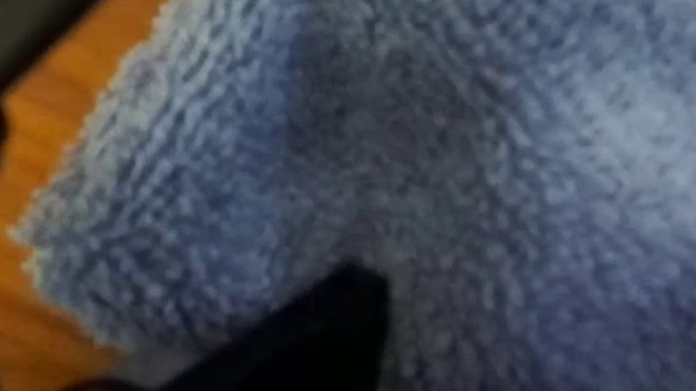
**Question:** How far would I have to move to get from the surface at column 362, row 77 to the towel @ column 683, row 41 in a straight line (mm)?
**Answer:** 46 mm.

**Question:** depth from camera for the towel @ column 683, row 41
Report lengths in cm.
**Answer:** 12.7 cm.

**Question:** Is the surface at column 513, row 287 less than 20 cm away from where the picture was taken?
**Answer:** Yes.

